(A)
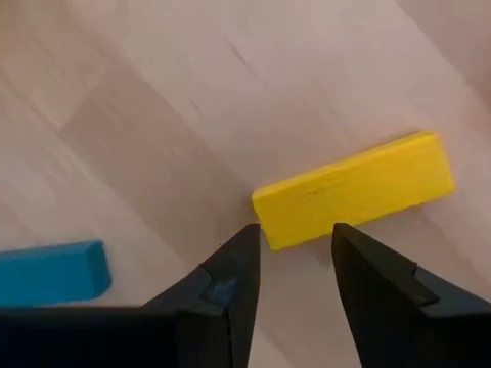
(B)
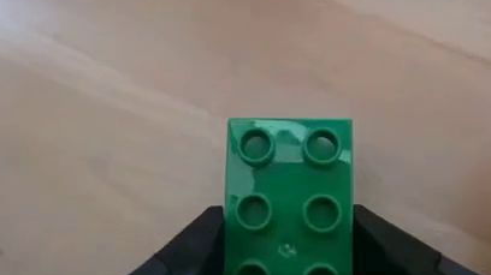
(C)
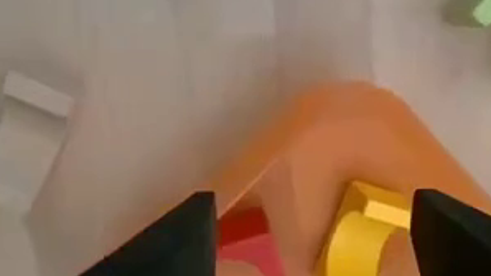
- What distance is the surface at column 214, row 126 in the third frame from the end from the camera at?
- It's roughly 5.8 in from the lens.
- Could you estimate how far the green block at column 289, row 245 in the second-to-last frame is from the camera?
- 3.6 in from the camera.
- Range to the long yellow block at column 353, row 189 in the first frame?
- The camera is 5.1 in from the long yellow block at column 353, row 189 in the first frame.
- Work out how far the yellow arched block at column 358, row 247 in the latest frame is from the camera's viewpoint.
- The camera is 11.2 in from the yellow arched block at column 358, row 247 in the latest frame.
